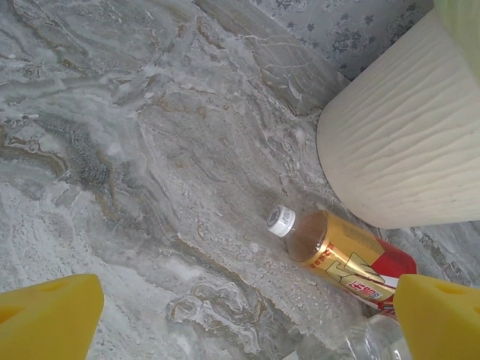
Q1. What's the camera's distance to the gold-and-red bottle @ (x=339, y=251), in centimeters? Digits only.
A1. 29.2

Q2. Where's the gold-and-red bottle @ (x=339, y=251) relative to the claw, left or right?
A2. right

